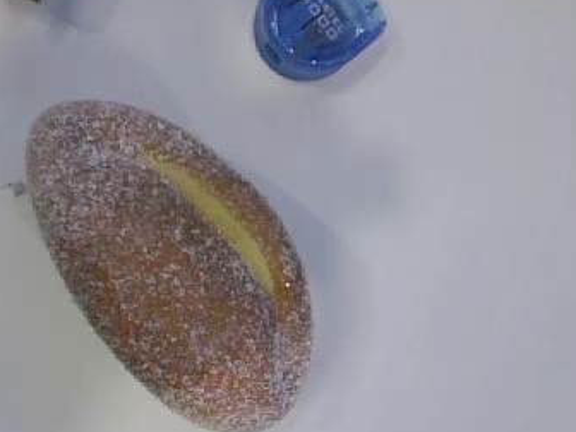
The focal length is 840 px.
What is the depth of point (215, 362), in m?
0.232
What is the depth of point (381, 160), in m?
0.297
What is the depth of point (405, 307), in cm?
30.2
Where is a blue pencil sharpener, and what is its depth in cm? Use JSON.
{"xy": [319, 11], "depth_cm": 27.3}
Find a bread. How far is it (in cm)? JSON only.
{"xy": [175, 258], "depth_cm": 22.5}
